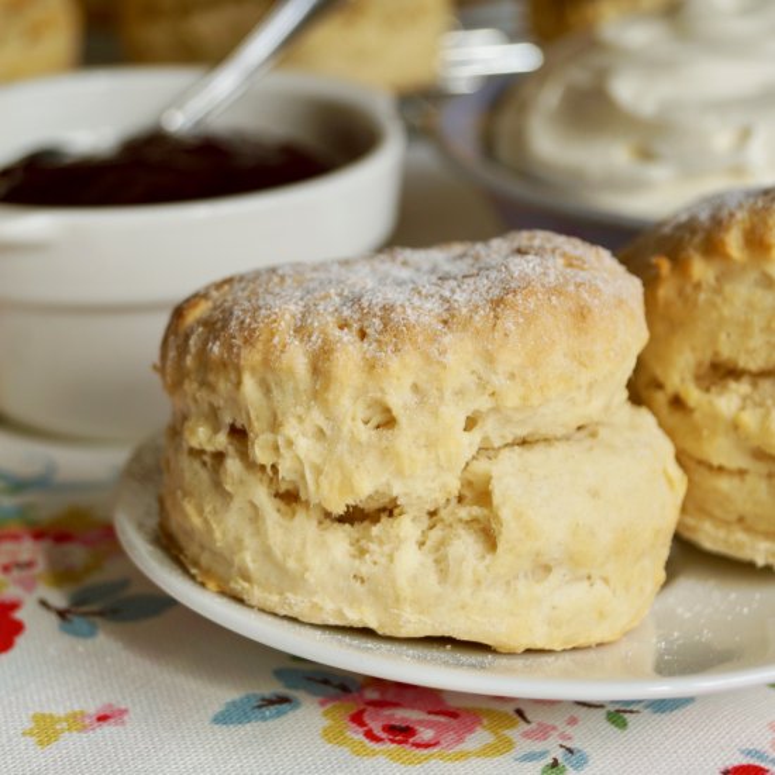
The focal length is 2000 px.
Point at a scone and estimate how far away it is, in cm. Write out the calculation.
Pixel: (423, 444)
Endpoints: (174, 414), (681, 474)
Size in pixels = √((681 - 174)² + (474 - 414)²) = 511 px
Actual size ≈ 6.6 cm
Distance from the camera = focal length × actual size / size in pixels = 2000 × 6.6 / 511 = 25.8 cm
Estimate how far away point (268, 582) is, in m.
0.26
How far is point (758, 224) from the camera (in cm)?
27.6
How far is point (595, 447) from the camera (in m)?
0.26
